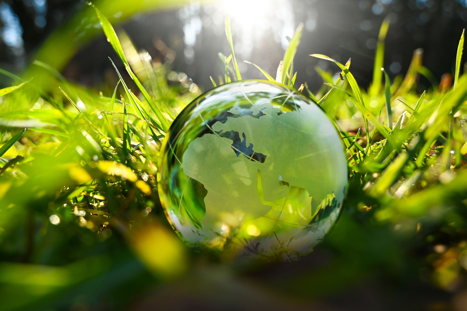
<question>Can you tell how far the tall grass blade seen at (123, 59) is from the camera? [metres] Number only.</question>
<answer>0.115</answer>
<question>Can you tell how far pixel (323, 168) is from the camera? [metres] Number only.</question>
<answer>0.084</answer>
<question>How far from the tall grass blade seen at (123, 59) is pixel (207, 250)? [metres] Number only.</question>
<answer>0.074</answer>
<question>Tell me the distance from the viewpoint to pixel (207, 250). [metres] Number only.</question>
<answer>0.079</answer>
